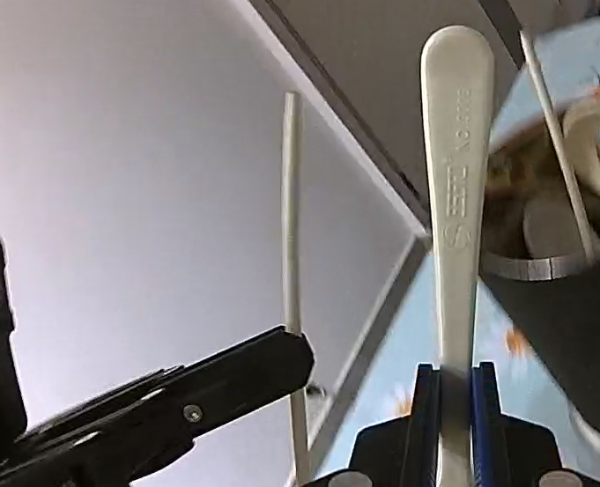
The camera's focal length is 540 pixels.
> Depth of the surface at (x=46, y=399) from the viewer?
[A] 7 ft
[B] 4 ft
B
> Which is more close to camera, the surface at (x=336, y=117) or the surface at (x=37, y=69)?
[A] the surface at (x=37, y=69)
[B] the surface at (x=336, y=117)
A
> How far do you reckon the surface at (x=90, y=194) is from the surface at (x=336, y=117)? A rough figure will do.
3 ft
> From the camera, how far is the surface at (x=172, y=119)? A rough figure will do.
5 ft
